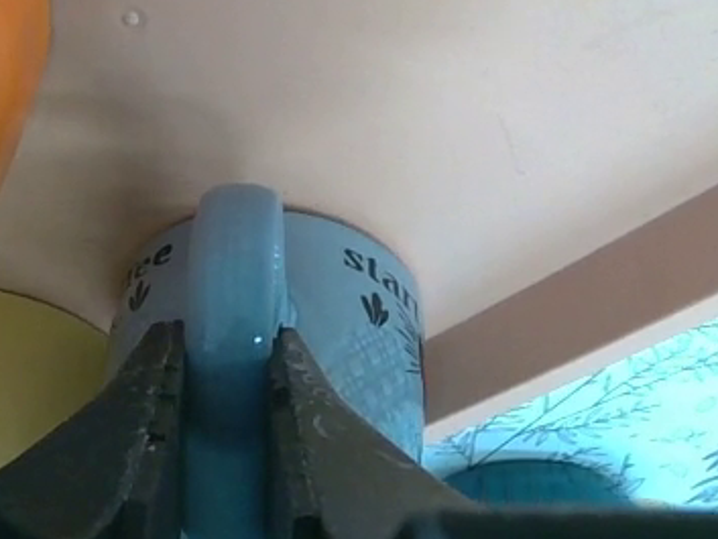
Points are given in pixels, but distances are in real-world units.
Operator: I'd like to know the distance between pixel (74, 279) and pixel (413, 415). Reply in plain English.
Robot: The estimated distance from pixel (413, 415) to pixel (74, 279) is 8.5cm.
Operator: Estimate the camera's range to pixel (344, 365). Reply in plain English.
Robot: The camera is separated from pixel (344, 365) by 16.2cm.
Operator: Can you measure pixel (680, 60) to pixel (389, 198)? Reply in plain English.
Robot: Measured in 3D, the distance from pixel (680, 60) to pixel (389, 198) is 5.8cm.
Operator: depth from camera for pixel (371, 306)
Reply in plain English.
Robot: Relative to the camera, pixel (371, 306) sits at a depth of 17.3cm.
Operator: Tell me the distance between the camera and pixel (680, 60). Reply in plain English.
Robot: From the viewpoint of this photo, pixel (680, 60) is 15.4cm away.
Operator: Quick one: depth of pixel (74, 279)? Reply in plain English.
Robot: The depth of pixel (74, 279) is 19.9cm.
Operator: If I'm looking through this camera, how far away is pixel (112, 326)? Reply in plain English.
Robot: Relative to the camera, pixel (112, 326) sits at a depth of 19.2cm.
